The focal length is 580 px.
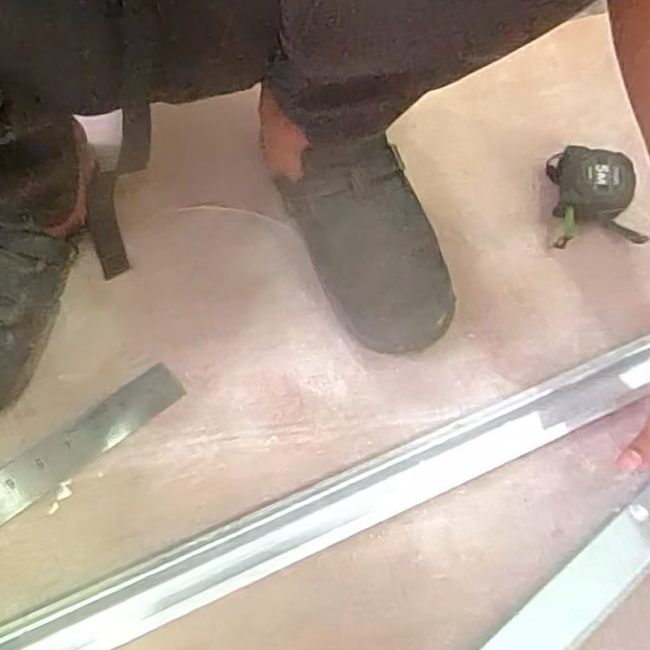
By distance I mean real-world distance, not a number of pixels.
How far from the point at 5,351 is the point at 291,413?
9.04 inches

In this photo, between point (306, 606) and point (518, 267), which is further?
point (518, 267)

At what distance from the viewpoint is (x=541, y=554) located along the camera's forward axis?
45.0 centimetres

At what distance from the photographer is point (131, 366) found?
1.599 feet

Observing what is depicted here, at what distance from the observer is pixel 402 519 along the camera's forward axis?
1.502 ft

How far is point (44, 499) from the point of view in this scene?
0.43m

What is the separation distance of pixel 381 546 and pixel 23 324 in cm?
33.2

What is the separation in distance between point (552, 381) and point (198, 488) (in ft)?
1.00

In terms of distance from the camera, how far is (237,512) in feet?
1.44

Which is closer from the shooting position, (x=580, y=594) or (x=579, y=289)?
(x=580, y=594)

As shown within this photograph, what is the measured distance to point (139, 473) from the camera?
1.470 feet

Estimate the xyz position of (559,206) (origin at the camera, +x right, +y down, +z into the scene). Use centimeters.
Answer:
(22.5, -11.3, 58.3)

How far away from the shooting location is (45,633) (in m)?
0.39

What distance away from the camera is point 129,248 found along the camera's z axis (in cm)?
53.1

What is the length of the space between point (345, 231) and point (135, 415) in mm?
232

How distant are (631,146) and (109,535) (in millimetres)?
605

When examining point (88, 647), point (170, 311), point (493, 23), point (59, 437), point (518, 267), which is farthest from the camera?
point (518, 267)

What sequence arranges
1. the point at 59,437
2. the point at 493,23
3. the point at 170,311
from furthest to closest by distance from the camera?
the point at 170,311 > the point at 59,437 > the point at 493,23

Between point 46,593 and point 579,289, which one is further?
point 579,289

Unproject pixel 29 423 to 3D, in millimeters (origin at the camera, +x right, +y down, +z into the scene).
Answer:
(-239, 79, 456)

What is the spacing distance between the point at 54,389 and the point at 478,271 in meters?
0.39

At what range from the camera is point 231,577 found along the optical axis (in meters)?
0.42

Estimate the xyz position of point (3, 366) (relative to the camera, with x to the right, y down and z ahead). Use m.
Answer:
(-0.248, 0.032, 0.438)
